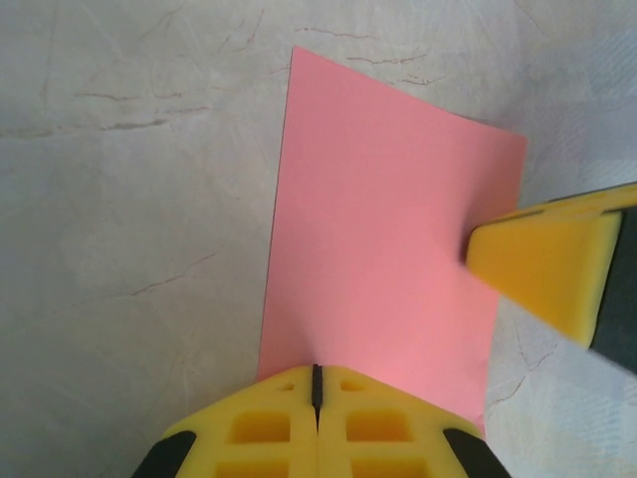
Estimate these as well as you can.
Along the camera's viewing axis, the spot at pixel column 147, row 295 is 72mm out.
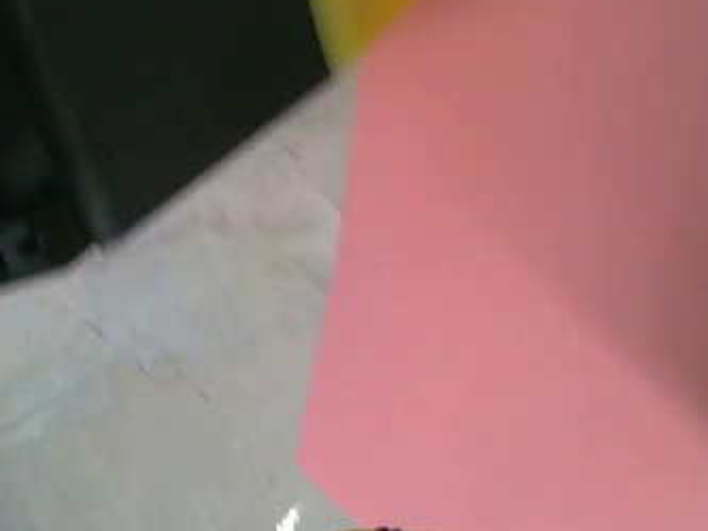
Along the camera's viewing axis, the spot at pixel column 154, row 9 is 93mm out.
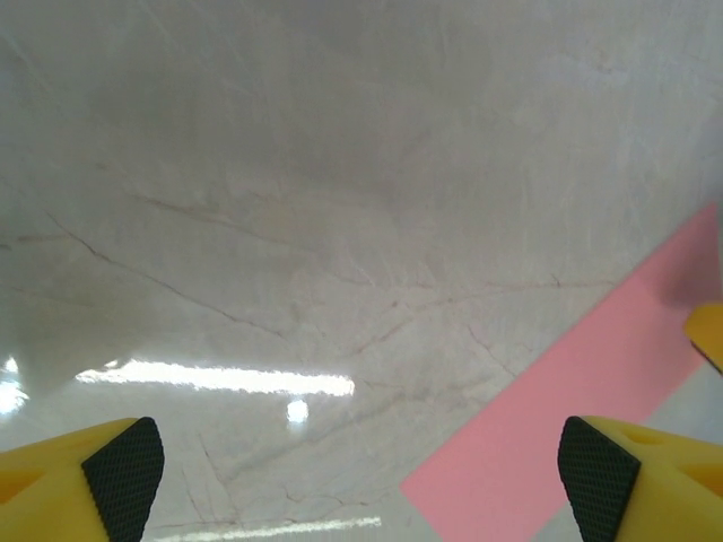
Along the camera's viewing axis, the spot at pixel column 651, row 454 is 71mm out.
